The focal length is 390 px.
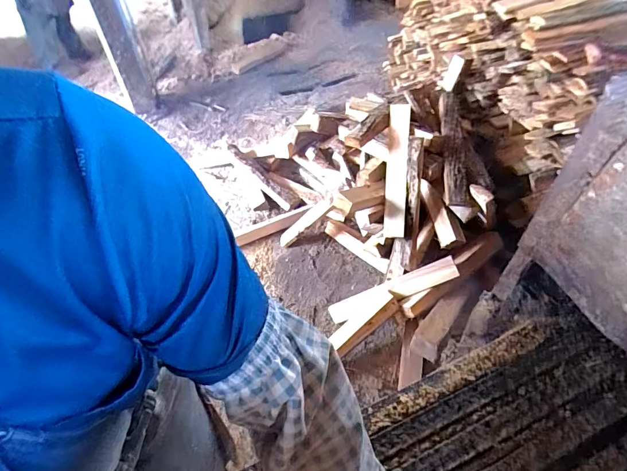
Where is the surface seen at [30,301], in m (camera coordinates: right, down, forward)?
(-0.124, 0.029, 0.169)

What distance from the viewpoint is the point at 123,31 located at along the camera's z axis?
6.079ft

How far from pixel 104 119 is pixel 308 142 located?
185.7 cm

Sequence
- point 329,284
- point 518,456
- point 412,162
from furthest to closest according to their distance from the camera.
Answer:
point 329,284 → point 412,162 → point 518,456

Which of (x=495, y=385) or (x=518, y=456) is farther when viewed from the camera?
(x=495, y=385)

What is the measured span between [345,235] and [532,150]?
83.8cm

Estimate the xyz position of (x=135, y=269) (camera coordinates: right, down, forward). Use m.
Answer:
(-0.088, 0.017, 0.192)

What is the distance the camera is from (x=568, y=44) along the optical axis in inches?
47.88

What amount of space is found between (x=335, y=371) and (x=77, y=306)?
0.782 ft

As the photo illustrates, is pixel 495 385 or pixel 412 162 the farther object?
pixel 412 162

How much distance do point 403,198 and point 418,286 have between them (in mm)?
344

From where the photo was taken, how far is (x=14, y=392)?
17.8cm

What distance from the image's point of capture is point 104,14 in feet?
5.904

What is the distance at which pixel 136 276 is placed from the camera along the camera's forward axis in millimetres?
194

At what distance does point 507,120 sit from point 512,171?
0.660ft

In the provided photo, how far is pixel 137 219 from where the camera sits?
18.7cm

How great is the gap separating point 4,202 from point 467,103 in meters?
1.751

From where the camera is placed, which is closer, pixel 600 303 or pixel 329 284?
pixel 600 303

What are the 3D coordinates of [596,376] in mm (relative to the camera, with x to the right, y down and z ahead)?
(429, 213, 585)

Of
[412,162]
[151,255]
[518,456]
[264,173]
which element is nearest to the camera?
[151,255]

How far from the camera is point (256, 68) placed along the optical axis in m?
2.645

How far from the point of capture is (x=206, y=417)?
70.8 centimetres

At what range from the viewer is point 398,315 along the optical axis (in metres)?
1.474
